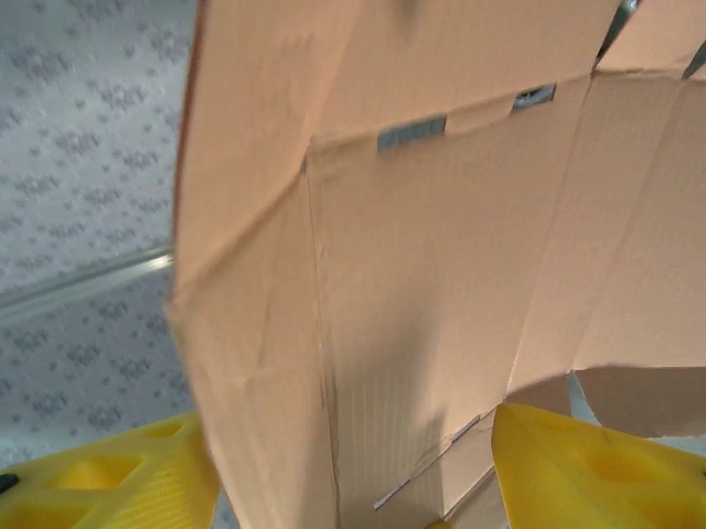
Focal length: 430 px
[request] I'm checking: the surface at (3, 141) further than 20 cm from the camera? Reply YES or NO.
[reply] YES
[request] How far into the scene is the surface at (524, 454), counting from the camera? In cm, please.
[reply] 7.8 cm
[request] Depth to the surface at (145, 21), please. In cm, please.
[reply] 44.4 cm
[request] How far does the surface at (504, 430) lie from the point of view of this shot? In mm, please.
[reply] 87 mm
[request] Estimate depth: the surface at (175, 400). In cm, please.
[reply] 73.4 cm
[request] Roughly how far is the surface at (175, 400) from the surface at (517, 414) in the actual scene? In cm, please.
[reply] 76.1 cm
